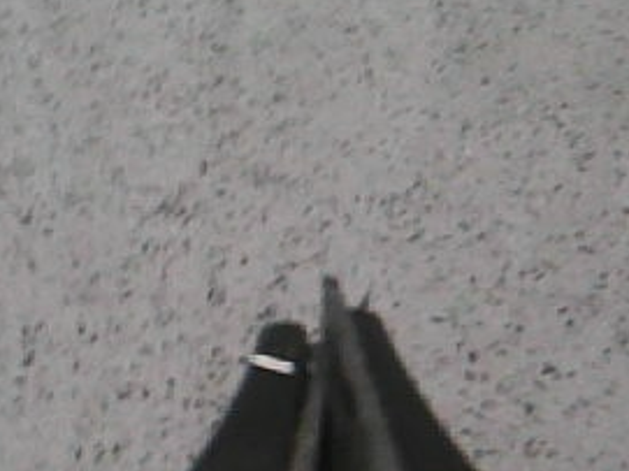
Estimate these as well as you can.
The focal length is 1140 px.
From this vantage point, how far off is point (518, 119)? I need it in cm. 28.4 cm.
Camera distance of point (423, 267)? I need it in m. 0.247 m.
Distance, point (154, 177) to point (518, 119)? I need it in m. 0.092 m.
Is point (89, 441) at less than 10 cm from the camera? No.
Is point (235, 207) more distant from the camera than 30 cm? No.
